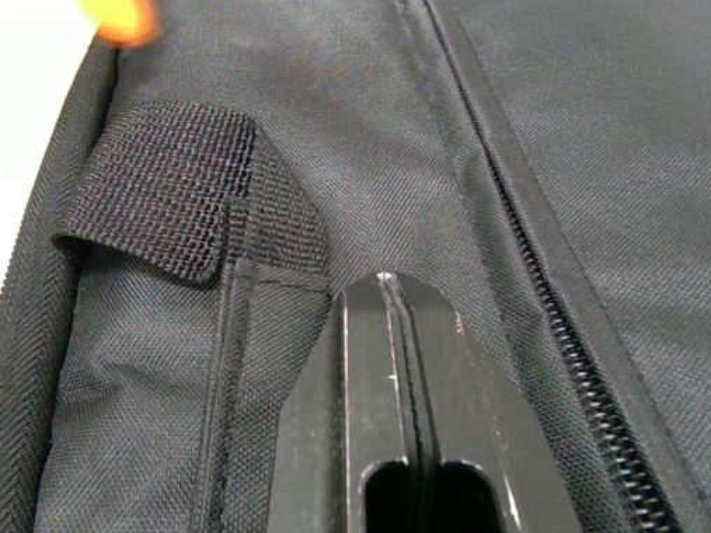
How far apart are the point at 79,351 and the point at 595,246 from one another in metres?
0.100

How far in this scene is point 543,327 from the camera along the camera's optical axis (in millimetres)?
97

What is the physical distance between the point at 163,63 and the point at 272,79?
1.22 inches

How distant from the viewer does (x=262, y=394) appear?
8.8 cm

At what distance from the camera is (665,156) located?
134 mm

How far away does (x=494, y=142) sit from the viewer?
127 millimetres

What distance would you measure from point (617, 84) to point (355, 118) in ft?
0.249

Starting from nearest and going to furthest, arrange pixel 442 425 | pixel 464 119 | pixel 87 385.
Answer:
pixel 442 425 < pixel 87 385 < pixel 464 119

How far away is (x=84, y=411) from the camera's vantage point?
3.55 inches

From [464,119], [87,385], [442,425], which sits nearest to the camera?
[442,425]

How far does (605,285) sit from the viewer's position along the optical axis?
104 mm

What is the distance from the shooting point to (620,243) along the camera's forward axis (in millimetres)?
112

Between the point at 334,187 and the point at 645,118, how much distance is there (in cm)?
8.6

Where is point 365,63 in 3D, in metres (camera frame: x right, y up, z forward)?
(0.003, 0.056, 0.151)

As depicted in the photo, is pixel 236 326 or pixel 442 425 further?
pixel 236 326

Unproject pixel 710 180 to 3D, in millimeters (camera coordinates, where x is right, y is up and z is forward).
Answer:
(83, 20, 130)

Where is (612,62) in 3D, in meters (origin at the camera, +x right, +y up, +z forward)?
(0.075, 0.060, 0.160)

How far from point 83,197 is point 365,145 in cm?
6.3

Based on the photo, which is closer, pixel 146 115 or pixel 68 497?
pixel 68 497

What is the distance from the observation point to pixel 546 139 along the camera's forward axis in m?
0.134

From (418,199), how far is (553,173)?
32 millimetres

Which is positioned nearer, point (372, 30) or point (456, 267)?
point (456, 267)

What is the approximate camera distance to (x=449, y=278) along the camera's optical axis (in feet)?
0.358
